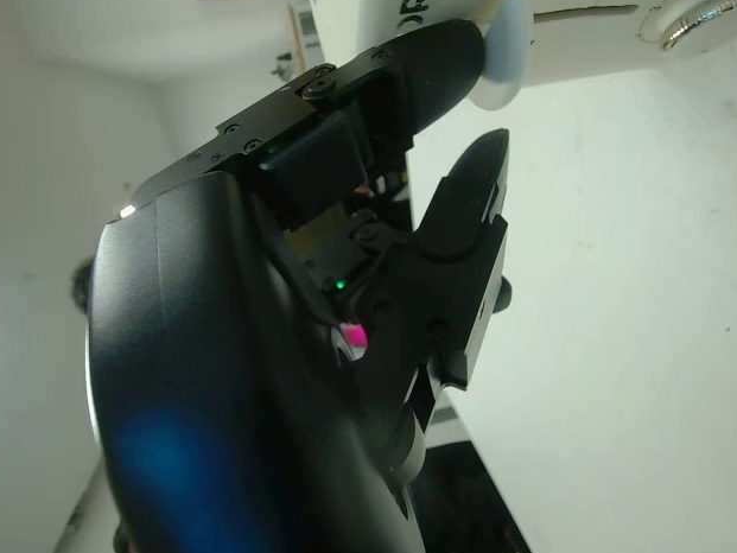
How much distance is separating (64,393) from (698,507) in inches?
132.93

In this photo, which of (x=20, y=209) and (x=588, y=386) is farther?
(x=20, y=209)

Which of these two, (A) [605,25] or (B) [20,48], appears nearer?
(A) [605,25]

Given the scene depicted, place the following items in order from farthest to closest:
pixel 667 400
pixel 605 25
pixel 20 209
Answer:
pixel 20 209
pixel 667 400
pixel 605 25

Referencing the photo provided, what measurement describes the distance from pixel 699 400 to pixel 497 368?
0.925ft

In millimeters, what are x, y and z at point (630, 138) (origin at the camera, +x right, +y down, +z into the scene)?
(149, -79, 201)

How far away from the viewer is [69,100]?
2.670 m

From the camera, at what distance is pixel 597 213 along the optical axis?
239mm

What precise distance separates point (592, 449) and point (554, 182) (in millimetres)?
238

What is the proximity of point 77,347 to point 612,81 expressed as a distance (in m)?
3.363

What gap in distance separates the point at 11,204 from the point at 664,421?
11.092ft

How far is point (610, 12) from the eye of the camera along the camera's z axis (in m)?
0.111

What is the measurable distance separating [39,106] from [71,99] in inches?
10.44

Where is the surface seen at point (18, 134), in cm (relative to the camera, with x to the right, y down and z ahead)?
(-246.5, -99.7, 233.8)

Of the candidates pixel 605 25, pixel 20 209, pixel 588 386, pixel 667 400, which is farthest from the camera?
pixel 20 209

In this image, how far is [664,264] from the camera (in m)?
0.202

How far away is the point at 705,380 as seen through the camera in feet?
0.641

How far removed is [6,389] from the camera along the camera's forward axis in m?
2.178

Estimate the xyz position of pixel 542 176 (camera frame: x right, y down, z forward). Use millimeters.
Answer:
(140, -80, 283)

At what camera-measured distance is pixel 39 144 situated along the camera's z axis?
2.469 meters

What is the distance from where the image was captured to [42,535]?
7.482 ft

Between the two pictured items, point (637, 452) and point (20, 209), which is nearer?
point (637, 452)

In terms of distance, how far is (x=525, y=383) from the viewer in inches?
16.31
